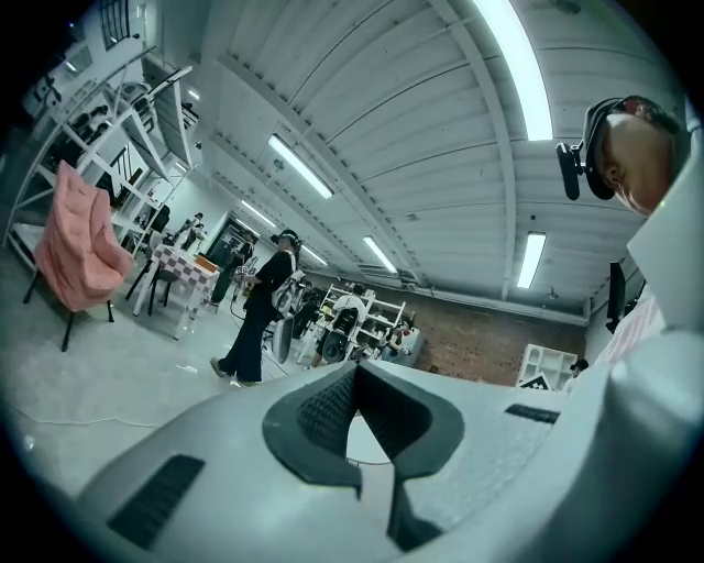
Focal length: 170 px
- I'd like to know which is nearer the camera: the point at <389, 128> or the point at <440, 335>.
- the point at <389, 128>
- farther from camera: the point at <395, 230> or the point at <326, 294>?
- the point at <326, 294>
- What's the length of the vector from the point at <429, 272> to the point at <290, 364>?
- 3.63 m
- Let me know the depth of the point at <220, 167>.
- 3.34 m
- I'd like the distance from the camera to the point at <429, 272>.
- 3.94 m
